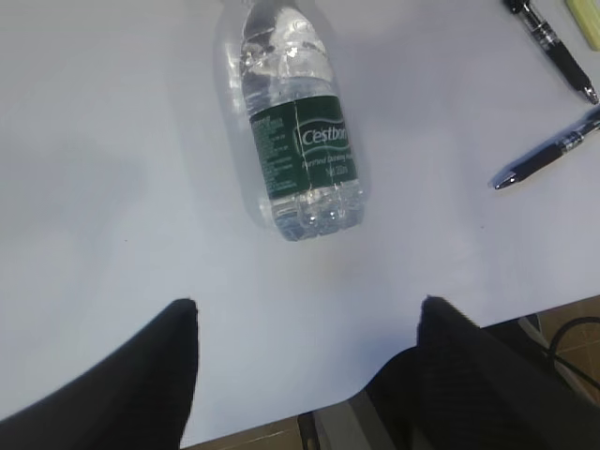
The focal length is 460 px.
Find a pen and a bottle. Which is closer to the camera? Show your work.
Pen: pixel (584, 83), depth ≈ 34.0 cm
Bottle: pixel (286, 72), depth ≈ 27.4 cm
Comparison: 27.4 < 34.0
Closer to the camera: bottle
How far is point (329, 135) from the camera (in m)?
0.275
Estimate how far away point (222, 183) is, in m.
0.325
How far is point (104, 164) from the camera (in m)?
0.317
